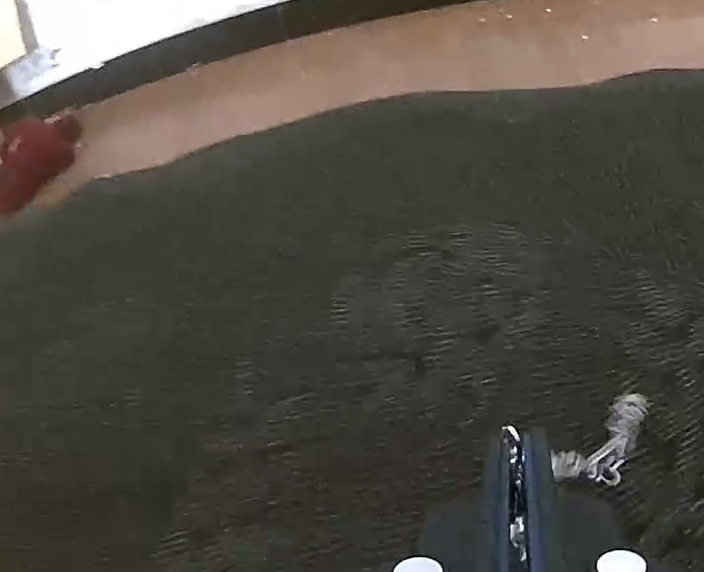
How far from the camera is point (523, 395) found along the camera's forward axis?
20.4 cm

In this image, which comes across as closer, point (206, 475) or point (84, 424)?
point (206, 475)

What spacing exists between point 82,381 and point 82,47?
4.841ft

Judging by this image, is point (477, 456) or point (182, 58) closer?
point (477, 456)

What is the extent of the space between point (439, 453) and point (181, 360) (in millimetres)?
122

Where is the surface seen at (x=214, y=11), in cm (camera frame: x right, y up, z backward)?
(-37.9, 67.6, -138.9)

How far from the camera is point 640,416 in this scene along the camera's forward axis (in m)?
0.186

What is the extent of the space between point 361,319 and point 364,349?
0.58 inches

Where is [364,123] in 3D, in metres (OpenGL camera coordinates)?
(0.005, 0.091, -0.335)

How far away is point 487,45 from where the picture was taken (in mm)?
1224

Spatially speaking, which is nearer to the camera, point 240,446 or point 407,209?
point 240,446

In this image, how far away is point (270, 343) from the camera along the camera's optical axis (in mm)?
250

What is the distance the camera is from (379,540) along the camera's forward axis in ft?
0.608

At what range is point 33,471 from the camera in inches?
9.51

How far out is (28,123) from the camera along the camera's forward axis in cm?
137.3

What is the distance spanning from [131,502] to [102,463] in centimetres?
2.5

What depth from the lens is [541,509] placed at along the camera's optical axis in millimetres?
90

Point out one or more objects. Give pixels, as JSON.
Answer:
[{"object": "silver chain", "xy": [608, 446]}]
